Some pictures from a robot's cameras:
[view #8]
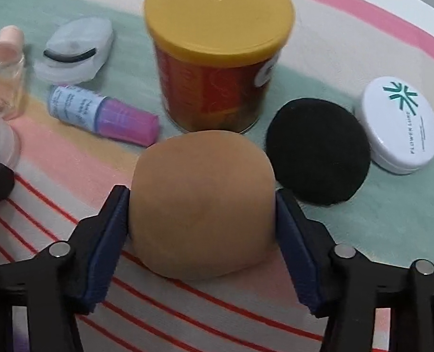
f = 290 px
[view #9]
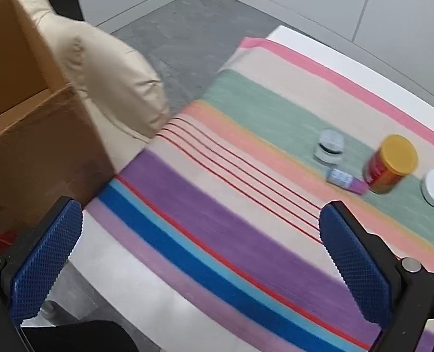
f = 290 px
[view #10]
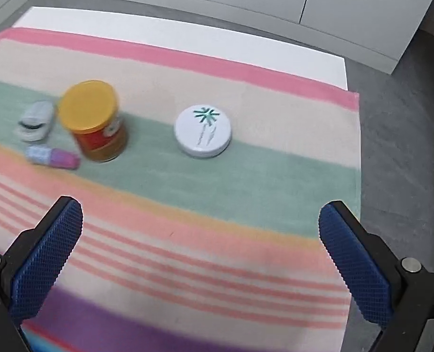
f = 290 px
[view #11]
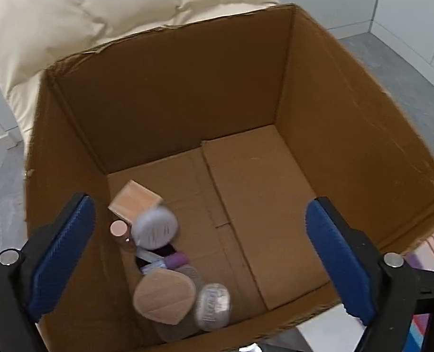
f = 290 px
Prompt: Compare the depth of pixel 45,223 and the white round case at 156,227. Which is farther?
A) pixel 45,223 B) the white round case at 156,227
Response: B

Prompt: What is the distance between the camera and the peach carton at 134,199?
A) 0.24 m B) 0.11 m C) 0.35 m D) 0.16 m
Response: C

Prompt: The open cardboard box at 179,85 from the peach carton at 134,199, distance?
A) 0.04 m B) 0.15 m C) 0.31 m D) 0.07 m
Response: B

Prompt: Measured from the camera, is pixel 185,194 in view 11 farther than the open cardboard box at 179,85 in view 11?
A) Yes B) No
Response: A

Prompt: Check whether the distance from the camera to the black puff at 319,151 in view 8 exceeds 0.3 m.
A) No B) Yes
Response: A

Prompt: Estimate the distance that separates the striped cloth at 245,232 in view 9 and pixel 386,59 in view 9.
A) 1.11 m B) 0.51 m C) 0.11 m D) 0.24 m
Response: A

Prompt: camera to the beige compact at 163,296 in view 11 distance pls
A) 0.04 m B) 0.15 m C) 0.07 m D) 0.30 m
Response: D

